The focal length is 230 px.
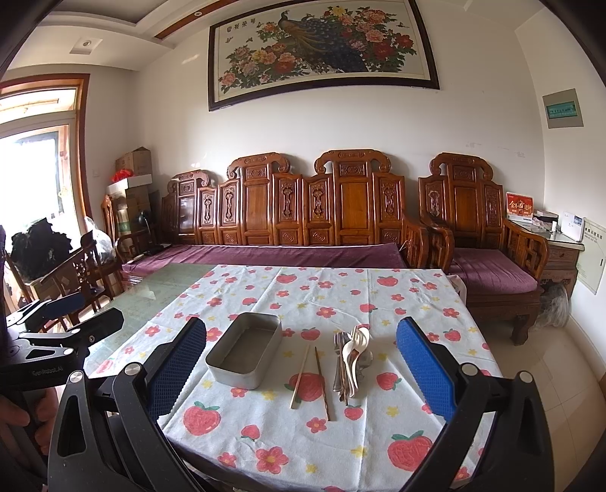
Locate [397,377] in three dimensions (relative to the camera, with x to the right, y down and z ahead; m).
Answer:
(0.201, 0.256, 0.412)

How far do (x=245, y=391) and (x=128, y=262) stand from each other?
1.681m

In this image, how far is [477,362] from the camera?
1.262 ft

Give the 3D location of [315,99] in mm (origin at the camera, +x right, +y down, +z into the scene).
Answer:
(101, -1117, 1403)

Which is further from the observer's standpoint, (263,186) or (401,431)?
(263,186)

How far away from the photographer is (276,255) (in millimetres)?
1465

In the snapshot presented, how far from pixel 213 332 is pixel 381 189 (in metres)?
1.318

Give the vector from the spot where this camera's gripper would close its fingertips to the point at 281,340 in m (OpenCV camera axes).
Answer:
(-0.051, 0.180, 0.440)

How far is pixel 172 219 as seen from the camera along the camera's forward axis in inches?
75.96

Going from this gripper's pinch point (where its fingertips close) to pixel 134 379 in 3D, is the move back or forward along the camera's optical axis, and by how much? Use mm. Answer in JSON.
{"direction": "back", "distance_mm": 71}

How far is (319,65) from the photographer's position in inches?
50.01

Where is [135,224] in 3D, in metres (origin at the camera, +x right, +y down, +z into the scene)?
(-1.519, -0.285, 1.721)

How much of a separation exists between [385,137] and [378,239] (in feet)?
2.361

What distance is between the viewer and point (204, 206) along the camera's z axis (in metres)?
1.822

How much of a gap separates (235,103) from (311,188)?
38.04 inches

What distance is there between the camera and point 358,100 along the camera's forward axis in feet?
4.371

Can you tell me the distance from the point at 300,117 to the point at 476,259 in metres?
1.509

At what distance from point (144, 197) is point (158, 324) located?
1764 mm

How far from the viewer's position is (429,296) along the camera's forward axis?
26.68 inches

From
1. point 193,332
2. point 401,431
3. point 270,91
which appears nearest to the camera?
point 193,332

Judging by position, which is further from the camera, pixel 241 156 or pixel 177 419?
pixel 241 156

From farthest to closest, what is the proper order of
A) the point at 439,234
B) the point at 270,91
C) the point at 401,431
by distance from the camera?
the point at 270,91 > the point at 439,234 > the point at 401,431

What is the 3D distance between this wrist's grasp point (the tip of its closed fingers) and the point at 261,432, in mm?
343

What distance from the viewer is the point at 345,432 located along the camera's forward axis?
1.024ft

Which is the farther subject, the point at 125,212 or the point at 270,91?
the point at 125,212

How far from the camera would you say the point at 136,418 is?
4.2cm

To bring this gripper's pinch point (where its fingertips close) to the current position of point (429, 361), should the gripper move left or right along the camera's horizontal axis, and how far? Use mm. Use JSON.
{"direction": "right", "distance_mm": 52}
